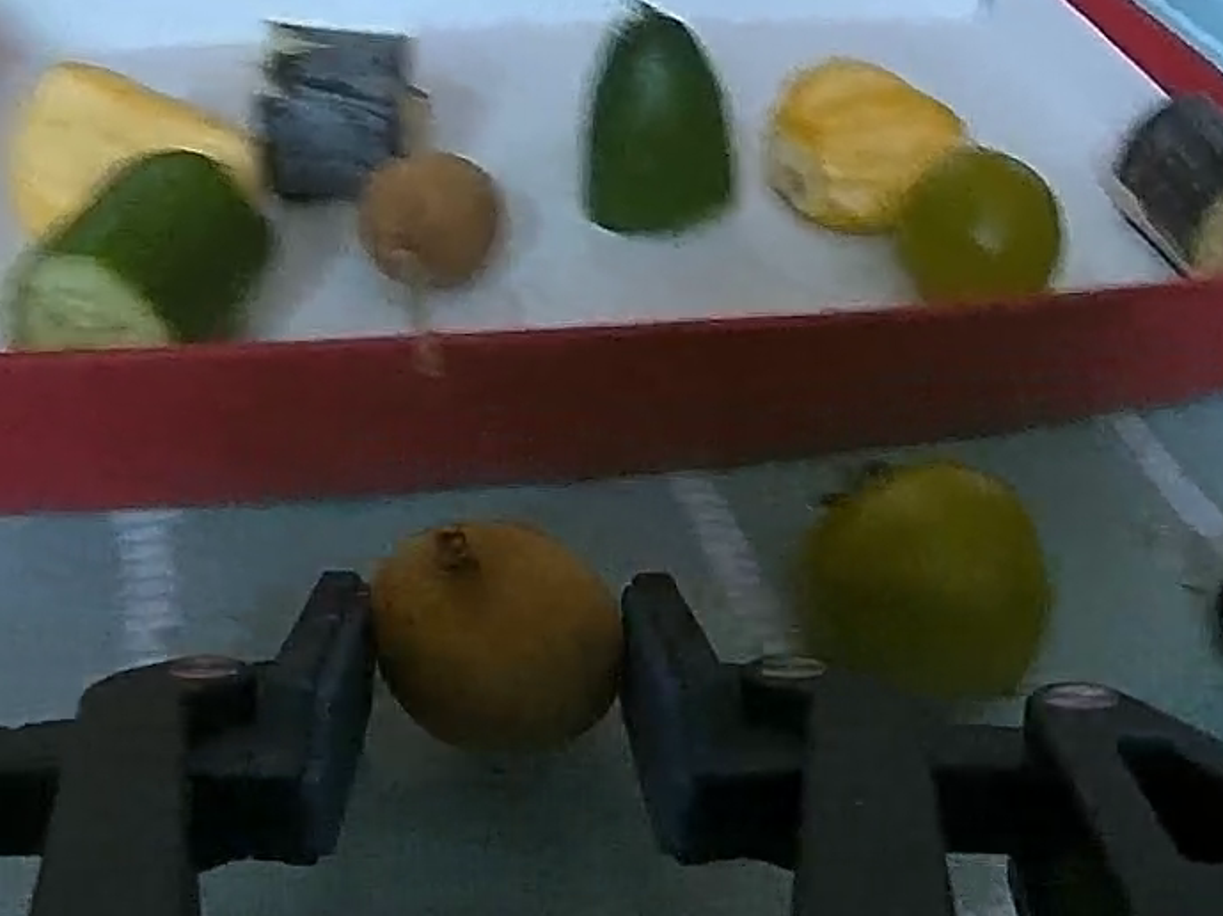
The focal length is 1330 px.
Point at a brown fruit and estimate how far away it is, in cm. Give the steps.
Pixel: (430, 213)
Endpoints: (365, 187), (495, 252)
Size in the image = √((495 − 365)² + (252 − 187)²) = 145 px
Physical size ≈ 2.7 cm
Distance from the camera = focal length × physical size ÷ size in the image = 1330 × 2.7 ÷ 145 = 24.8 cm
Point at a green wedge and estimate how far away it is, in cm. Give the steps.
Pixel: (652, 141)
Endpoints: (658, 7), (658, 236)
Size in the image = 236 − 7 = 229 px
Physical size ≈ 4.8 cm
Distance from the camera = focal length × physical size ÷ size in the image = 1330 × 4.8 ÷ 229 = 27.9 cm
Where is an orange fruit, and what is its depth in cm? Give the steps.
Pixel: (497, 631)
Endpoints: (496, 521), (496, 753)
Size in the image = 753 − 521 = 232 px
Physical size ≈ 2.5 cm
Distance from the camera = focal length × physical size ÷ size in the image = 1330 × 2.5 ÷ 232 = 14.3 cm
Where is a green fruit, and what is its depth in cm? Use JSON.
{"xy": [925, 574], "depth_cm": 16.5}
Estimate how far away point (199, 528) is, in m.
0.202
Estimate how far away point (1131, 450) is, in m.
0.229
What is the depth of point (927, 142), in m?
0.280
